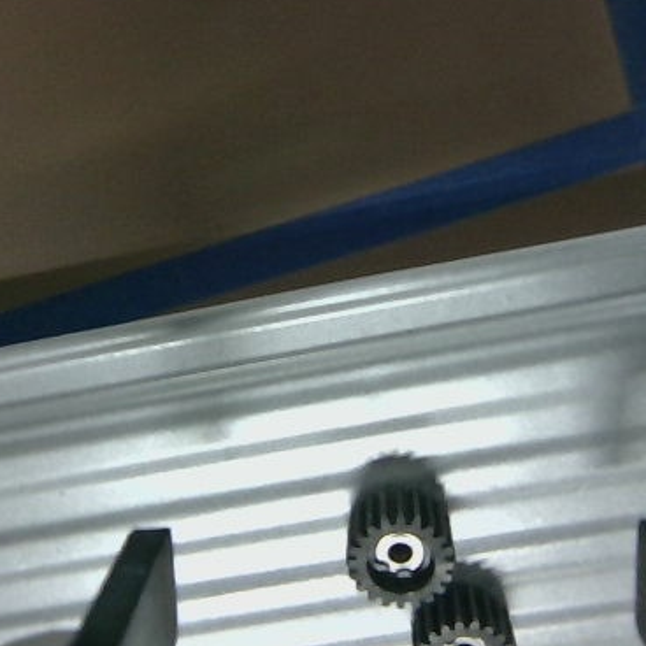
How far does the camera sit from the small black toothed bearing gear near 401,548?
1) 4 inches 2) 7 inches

2

